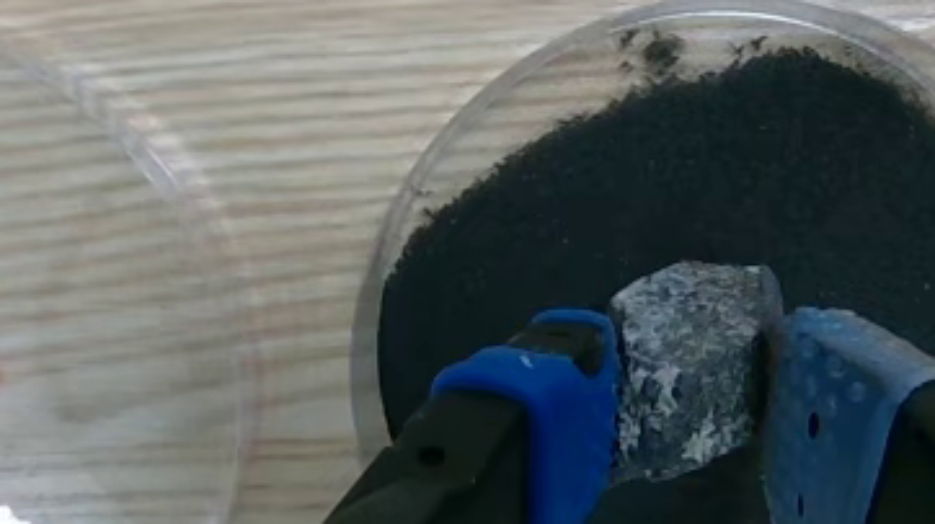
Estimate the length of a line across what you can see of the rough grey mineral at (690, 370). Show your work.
Real size: about 2.1 cm
Edge pixels: (623, 373), (762, 368)
Size in pixels = sqrt((762 - 623)^2 + (373 - 368)^2) = 139 px
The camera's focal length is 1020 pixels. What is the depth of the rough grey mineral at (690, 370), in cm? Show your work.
Depth = focal length * real size / size in pixels = 1020 * 2.1 / 139 = 15.4 cm
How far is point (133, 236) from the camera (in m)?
0.13
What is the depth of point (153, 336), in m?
0.13
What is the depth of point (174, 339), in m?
0.14
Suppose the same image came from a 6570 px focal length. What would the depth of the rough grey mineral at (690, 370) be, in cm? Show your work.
Depth = focal length * real size / size in pixels = 6570 * 2.1 / 139 = 99.3 cm
